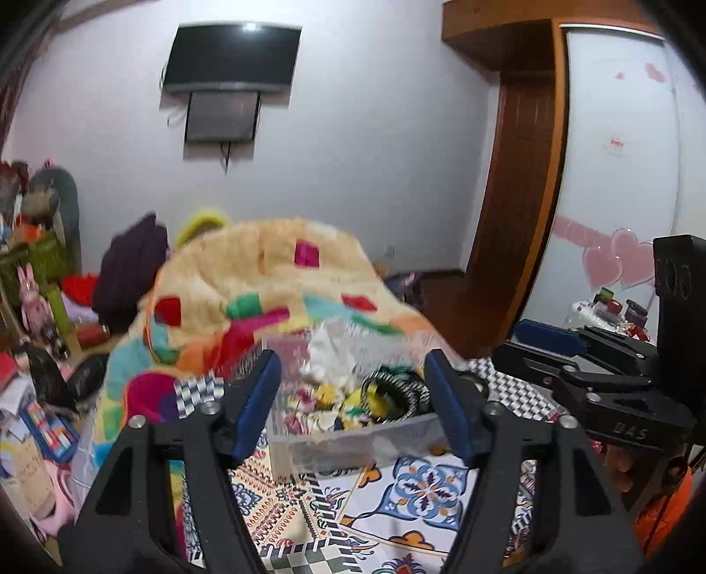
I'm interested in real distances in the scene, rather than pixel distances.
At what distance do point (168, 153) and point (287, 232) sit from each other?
1.028 metres

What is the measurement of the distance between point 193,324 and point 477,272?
230.5cm

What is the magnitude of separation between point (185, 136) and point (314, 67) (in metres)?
0.848

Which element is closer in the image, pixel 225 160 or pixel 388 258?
pixel 225 160

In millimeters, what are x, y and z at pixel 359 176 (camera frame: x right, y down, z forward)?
(35, -717, 1698)

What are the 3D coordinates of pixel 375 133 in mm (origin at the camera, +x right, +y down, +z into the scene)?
(140, -1003, 1594)

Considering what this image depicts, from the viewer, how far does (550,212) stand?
1.046 metres

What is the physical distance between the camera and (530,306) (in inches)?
48.82

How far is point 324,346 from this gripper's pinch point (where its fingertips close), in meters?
0.201

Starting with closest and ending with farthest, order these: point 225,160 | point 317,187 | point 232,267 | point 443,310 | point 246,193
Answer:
point 232,267
point 225,160
point 246,193
point 317,187
point 443,310

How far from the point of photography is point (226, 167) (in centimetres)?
132.3

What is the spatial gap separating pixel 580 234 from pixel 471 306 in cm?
121.4

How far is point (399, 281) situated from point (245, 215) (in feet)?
3.384

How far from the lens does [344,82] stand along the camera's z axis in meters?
1.345

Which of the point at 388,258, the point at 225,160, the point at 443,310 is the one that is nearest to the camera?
the point at 225,160

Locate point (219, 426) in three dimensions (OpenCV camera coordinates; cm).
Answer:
(-4.2, 4.4, 6.8)

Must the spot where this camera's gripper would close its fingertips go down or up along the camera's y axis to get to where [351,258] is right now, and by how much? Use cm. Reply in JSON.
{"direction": "up", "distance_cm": 12.9}

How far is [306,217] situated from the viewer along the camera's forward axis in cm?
168.3

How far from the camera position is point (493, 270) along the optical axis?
2.125 metres

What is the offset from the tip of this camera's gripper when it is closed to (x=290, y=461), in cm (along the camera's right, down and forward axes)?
(-5.7, 12.3, 7.1)

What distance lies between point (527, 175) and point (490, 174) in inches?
15.50

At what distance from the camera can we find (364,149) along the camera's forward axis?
5.316ft

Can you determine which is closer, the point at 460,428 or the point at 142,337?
the point at 460,428

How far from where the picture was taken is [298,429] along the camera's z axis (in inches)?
8.63

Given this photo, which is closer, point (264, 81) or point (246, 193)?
point (264, 81)

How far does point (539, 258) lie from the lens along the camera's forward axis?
1.155 meters

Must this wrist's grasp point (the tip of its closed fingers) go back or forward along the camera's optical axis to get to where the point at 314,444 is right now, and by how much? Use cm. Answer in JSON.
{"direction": "forward", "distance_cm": 6.8}
